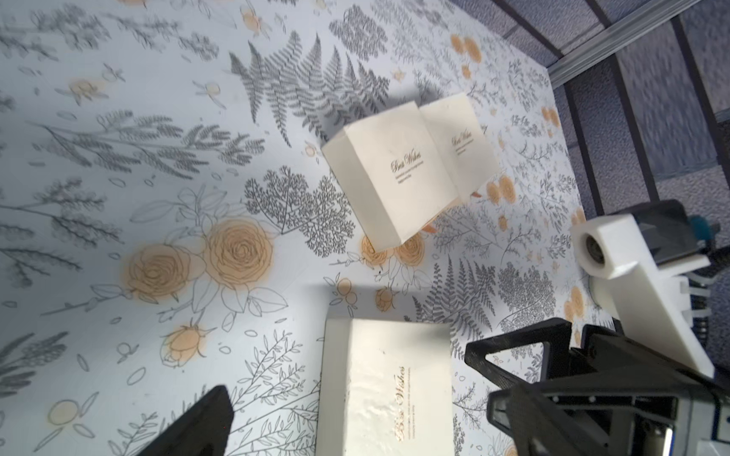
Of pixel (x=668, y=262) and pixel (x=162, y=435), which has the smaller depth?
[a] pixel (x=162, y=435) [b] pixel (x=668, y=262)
[a] pixel (x=162, y=435)
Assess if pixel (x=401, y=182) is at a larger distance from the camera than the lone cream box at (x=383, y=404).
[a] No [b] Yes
[b] Yes
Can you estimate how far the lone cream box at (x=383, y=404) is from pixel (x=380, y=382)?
1.2 centimetres
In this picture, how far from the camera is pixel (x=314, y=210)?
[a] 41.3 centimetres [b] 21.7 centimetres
[b] 21.7 centimetres
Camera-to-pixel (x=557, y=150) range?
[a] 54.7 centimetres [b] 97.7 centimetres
[a] 54.7 centimetres
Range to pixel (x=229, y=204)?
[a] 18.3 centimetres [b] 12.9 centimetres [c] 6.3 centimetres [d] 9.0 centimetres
[a] 18.3 centimetres
